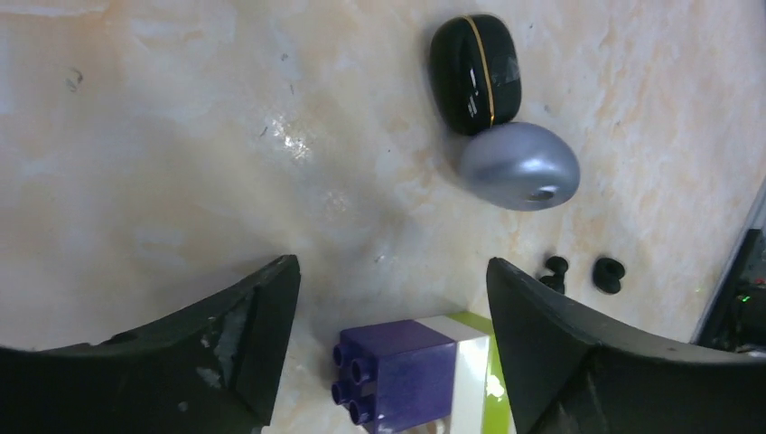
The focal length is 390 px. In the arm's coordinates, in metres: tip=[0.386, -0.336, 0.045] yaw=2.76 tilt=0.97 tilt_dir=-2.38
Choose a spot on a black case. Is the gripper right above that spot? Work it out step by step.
Black case: at (471, 62)
Going straight down, the gripper lands at: (360, 260)
Error right in the image ≈ 0.040 m
Error up in the image ≈ 0.085 m
Image right, in the arm's axes = (cos(yaw), sin(yaw)) = (cos(2.76), sin(2.76)) = (-0.928, 0.372)
Image up, in the arm's axes = (-sin(yaw), cos(yaw)) = (-0.372, -0.928)
Move = error right × image right + error up × image up = 0.040 × (-0.928, 0.372) + 0.085 × (-0.372, -0.928) = (-0.069, -0.064) m
Target = tip + move = (0.386, -0.336) + (-0.069, -0.064) = (0.317, -0.400) m
Length of the move = √((-0.069)² + (-0.064)²) = 0.094 m
Lined up (within 0.02 m)? 0.094 ≥ 0.02, so no
